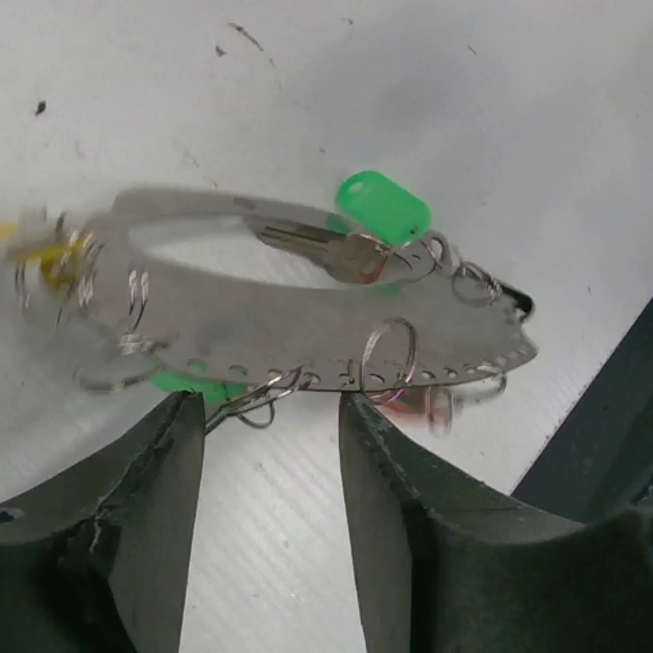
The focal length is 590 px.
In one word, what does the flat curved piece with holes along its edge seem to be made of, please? Metal
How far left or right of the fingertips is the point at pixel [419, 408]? Roughly 6.3cm to the right.
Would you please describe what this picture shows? A flat, curved holder with small holes along its edge carries several rings, a key and coloured tags above a pale surface, with two dark gripper fingers in the foreground.
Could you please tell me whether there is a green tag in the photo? Yes, there is a green tag in the photo.
